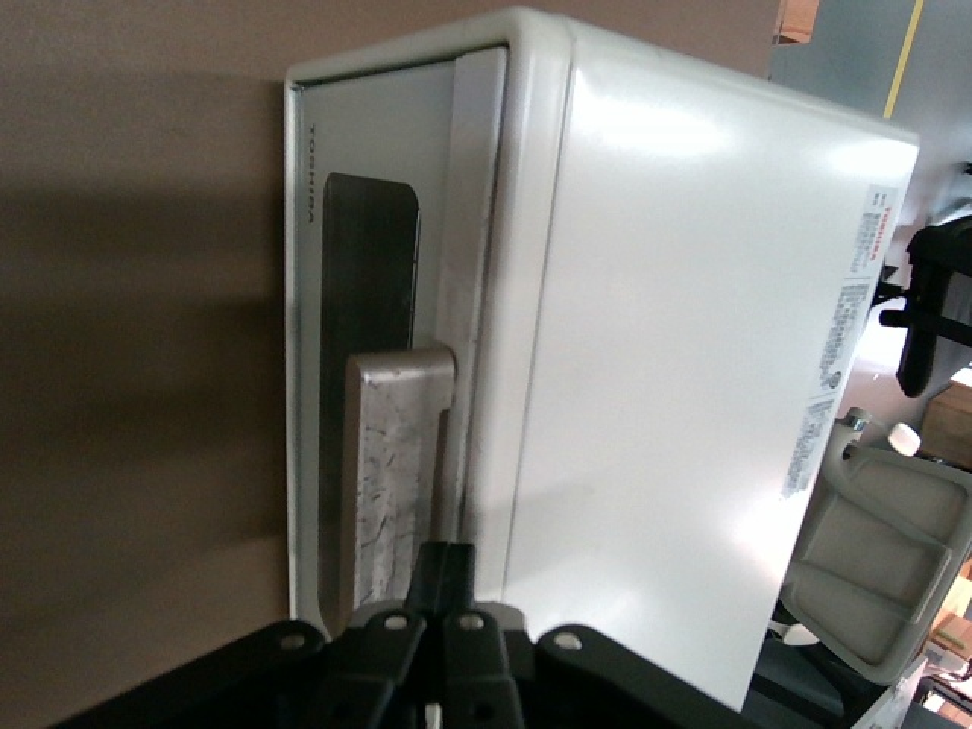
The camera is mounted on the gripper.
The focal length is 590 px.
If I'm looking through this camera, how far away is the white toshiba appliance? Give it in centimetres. 15.6
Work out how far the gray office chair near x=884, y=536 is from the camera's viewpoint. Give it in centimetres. 119.0
